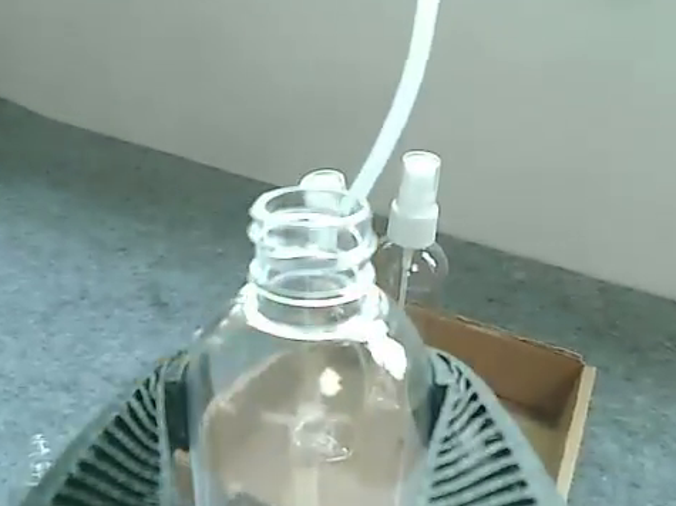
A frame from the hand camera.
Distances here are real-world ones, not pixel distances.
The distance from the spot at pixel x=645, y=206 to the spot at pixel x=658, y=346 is 10 cm.
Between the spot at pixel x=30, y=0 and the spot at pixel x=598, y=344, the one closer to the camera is the spot at pixel x=598, y=344.
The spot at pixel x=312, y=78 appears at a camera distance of 51 cm.
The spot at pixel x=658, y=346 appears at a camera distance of 41 cm.
